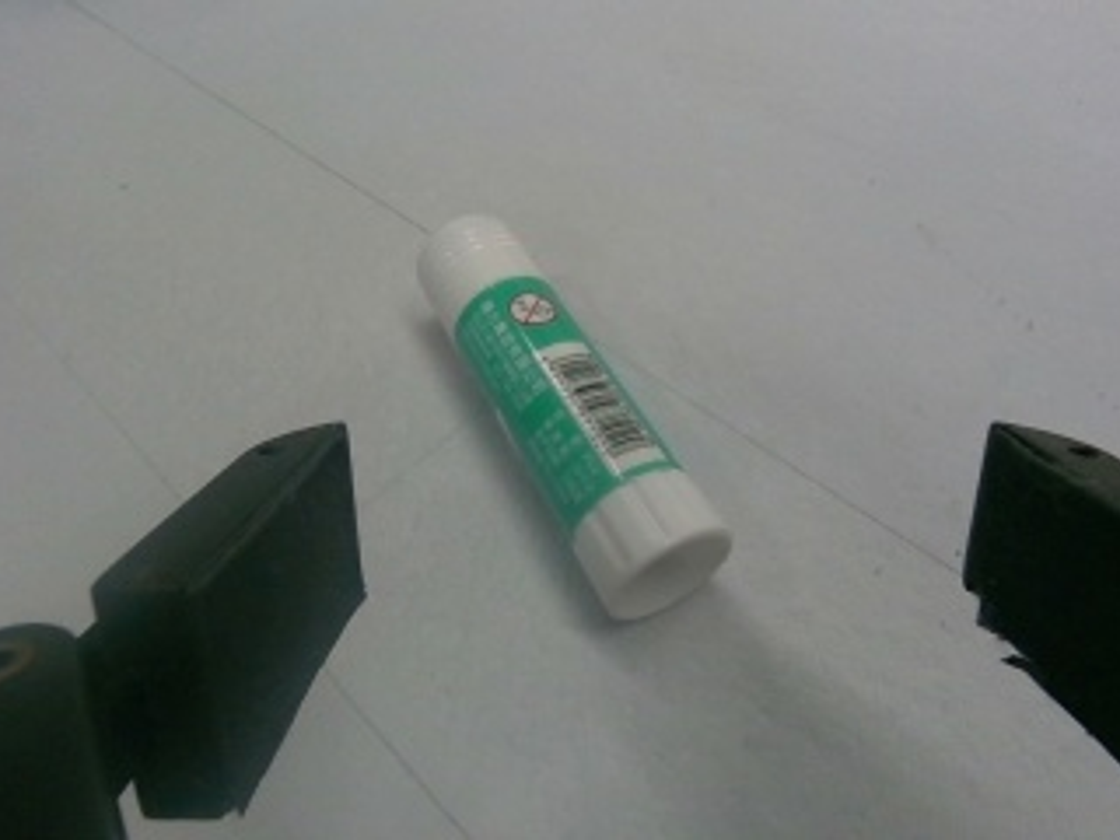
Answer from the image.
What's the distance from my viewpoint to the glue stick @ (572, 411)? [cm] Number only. 14.1
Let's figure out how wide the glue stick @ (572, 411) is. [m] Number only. 0.024
